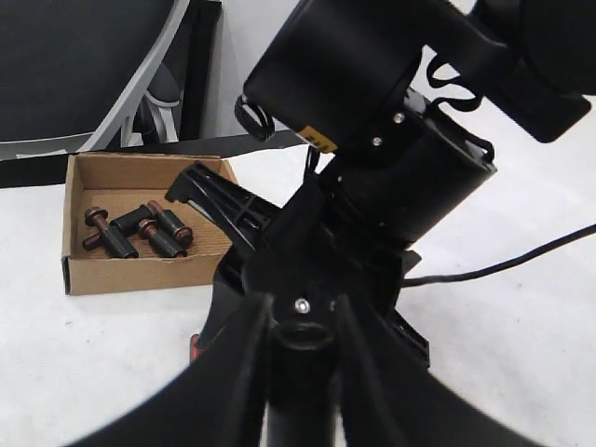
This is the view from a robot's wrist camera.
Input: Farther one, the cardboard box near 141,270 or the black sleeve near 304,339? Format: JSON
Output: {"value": "cardboard box"}
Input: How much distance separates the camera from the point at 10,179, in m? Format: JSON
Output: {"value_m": 0.473}
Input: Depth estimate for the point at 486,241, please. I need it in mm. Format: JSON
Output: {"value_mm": 573}
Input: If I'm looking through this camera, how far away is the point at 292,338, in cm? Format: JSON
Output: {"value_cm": 10.4}
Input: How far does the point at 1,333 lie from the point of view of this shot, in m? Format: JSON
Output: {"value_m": 0.324}
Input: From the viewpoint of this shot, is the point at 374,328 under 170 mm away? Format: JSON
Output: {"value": true}
